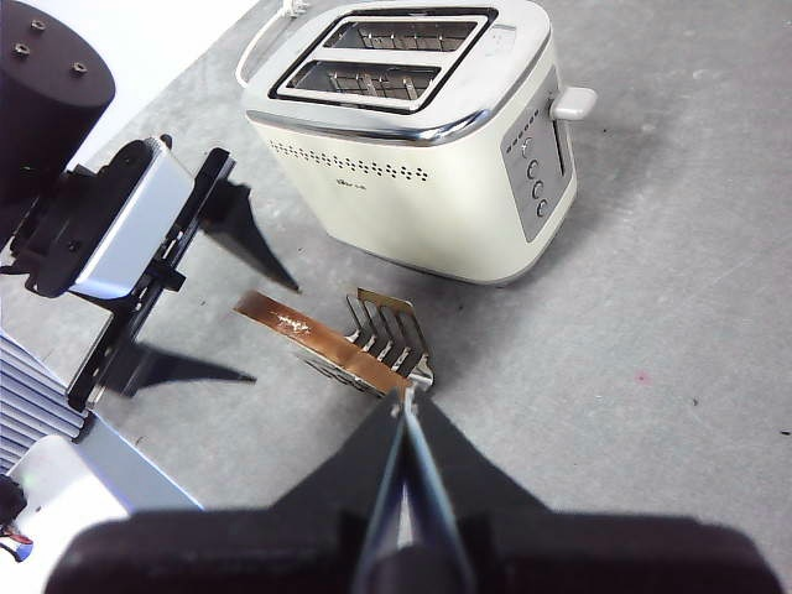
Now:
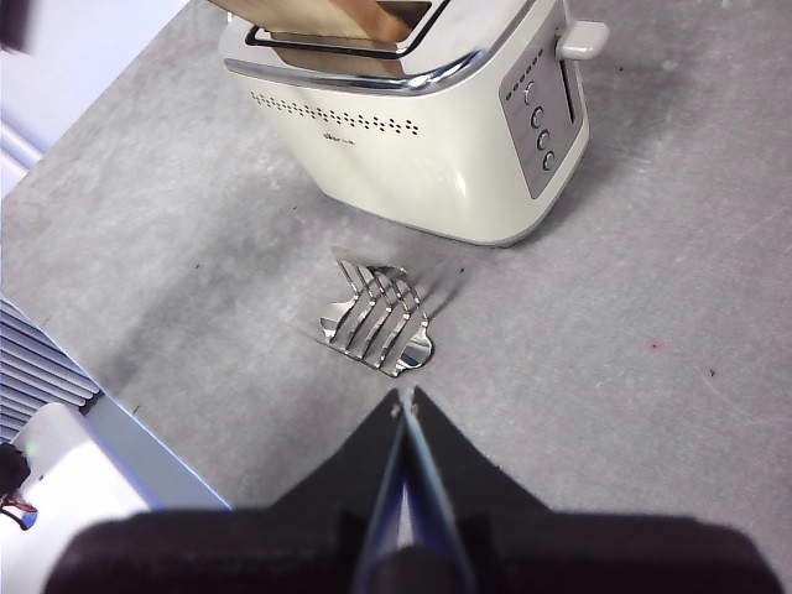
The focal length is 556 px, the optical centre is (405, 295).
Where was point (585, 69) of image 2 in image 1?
[574, 130]
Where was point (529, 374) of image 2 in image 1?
[525, 404]
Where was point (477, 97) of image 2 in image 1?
[480, 149]
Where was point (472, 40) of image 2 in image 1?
[477, 100]
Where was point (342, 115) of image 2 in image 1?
[356, 163]
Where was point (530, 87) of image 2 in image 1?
[527, 142]
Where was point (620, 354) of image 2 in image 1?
[610, 385]
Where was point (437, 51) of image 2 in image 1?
[446, 109]
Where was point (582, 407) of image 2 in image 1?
[576, 435]
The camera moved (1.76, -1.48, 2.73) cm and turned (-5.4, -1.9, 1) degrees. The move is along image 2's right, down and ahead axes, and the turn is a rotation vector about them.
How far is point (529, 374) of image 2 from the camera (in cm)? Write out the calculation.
Same point in image 1: (525, 404)
Lens distortion: small
Corrected for the turn = (525, 404) rotated by (5.4, 1.9, -1) degrees = (544, 349)
Parallax in y = 349 - 374 = -25 px
Pixels from centre = 349 - 295 = 54 px
Depth = (focal length * move down - pixels from centre * move ahead) / parallax = (556 * (-1.48) - 54 * 2.73) / (-25) = (-822.88 - 147.42) / (-25) = -970.3 / (-25) = 38.8 cm
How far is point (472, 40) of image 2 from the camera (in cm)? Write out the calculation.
Same point in image 1: (477, 100)
Lens distortion: small
Corrected for the turn = (477, 100) rotated by (5.4, 1.9, -1) degrees = (495, 36)
Parallax in x = 495 - 472 = 23 px
Pixels from centre = 495 - 405 = 90 px
Depth = (focal length * move right - pixels from centre * move ahead) / parallax = (556 * 1.76 - 90 * 2.73) / 23 = (978.56 - 245.7) / 23 = 732.86 / 23 = 31.9 cm
